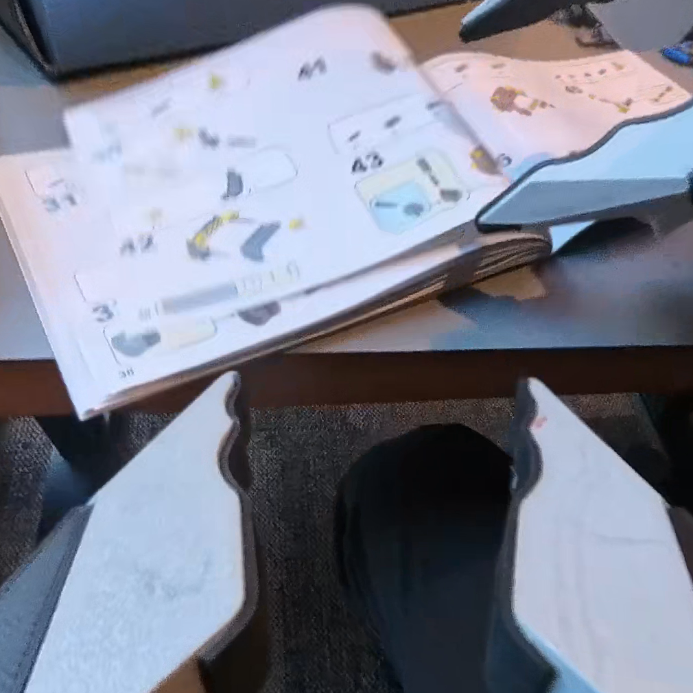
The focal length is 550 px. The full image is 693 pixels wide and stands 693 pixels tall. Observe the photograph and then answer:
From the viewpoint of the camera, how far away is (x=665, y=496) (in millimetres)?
408

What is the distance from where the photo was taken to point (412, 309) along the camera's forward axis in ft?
0.68

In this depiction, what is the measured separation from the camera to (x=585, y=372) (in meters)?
0.21

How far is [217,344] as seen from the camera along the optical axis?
0.18 m

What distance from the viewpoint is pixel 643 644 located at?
0.06 metres

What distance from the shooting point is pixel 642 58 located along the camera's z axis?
0.37 m

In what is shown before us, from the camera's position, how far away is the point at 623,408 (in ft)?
3.33

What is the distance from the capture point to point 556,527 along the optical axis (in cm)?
8.1

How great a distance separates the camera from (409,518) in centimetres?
32.8

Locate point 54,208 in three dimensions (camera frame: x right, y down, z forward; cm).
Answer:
(-10.5, -4.6, 21.9)

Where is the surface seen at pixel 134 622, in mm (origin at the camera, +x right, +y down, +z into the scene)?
(-27, 36, 69)
